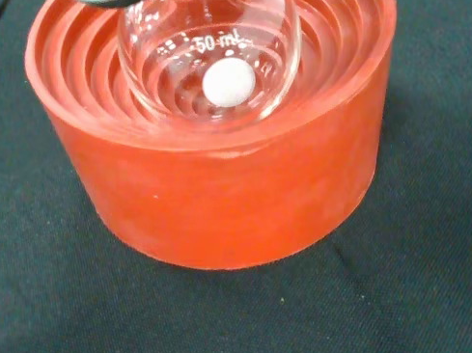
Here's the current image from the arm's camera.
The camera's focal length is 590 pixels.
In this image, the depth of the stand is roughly 14 centimeters.
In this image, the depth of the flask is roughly 14 centimeters.
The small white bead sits 14 centimeters from the camera.
